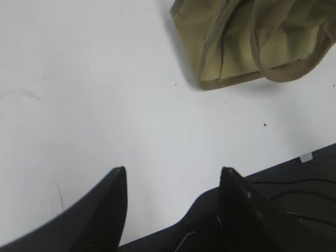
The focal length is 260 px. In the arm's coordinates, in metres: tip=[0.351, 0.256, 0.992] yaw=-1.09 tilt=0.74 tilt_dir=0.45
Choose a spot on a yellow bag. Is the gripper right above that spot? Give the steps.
Yellow bag: pixel (236, 42)
Going straight down, the gripper lands at: (165, 210)
Error right in the picture ≈ 0.094 m
Error up in the picture ≈ 0.215 m
Picture right, in the arm's axes = (cos(yaw), sin(yaw)) = (cos(-1.09), sin(-1.09)) = (0.462, -0.887)
Picture up, in the arm's axes = (-sin(yaw), cos(yaw)) = (0.887, 0.462)
Move = error right × picture right + error up × picture up = 0.094 × (0.462, -0.887) + 0.215 × (0.887, 0.462) = (0.234, 0.016) m
New position = tip + move = (0.351, 0.256) + (0.234, 0.016) = (0.585, 0.272) m
Distance to move = √(0.234² + 0.016²) = 0.235 m
Lined up (within 0.02 m)? 0.235 ≥ 0.02, so no
